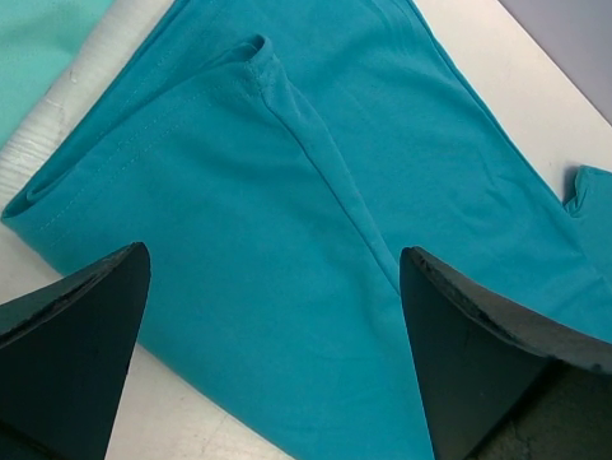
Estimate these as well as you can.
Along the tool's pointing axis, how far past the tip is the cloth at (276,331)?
4cm
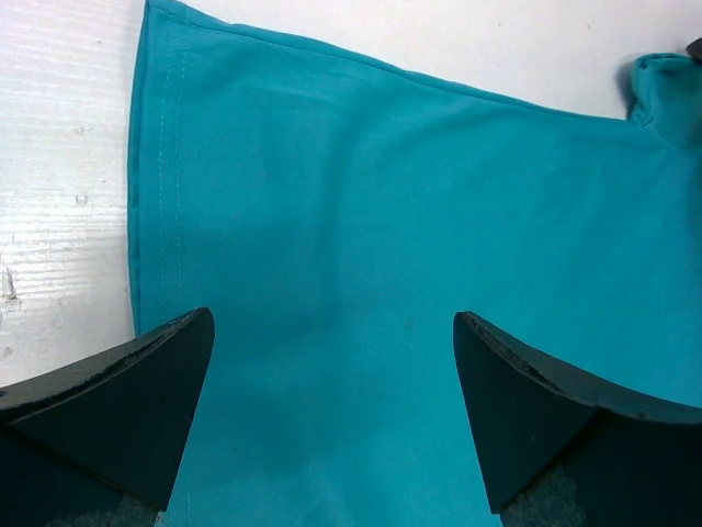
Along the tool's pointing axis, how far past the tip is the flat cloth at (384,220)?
10cm
